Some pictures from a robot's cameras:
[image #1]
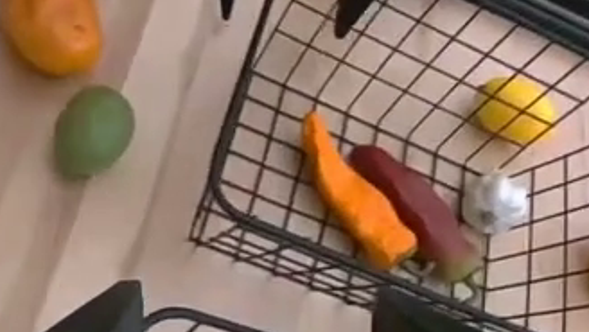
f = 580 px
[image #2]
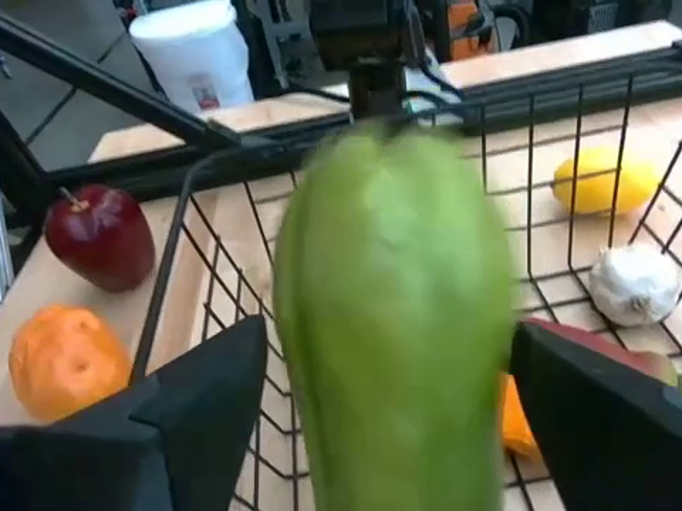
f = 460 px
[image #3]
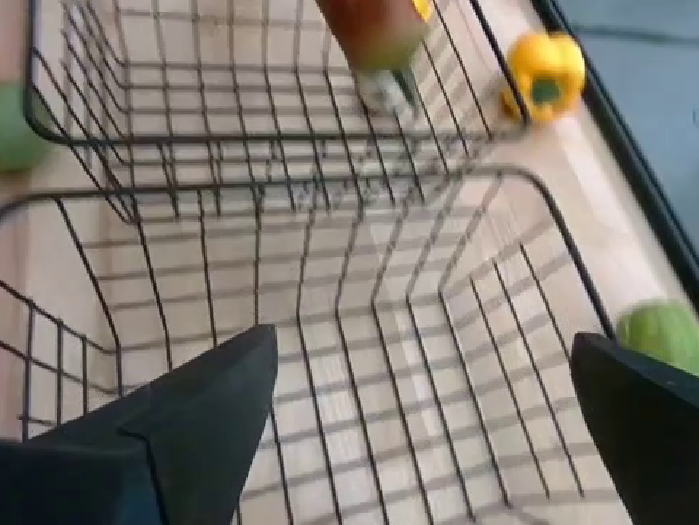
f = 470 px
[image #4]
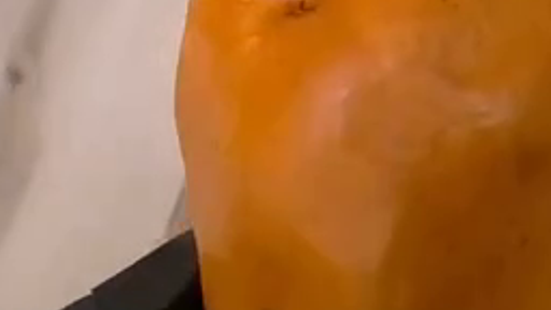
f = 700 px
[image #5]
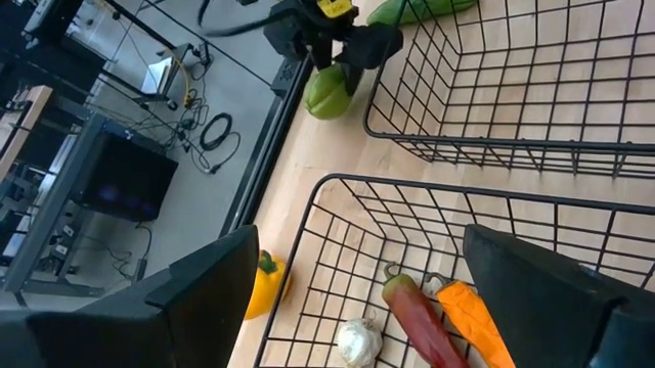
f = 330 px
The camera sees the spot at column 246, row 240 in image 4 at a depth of 69mm.
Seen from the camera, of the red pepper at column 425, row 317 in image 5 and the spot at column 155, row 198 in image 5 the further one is the spot at column 155, row 198 in image 5.
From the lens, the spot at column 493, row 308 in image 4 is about 60mm away.
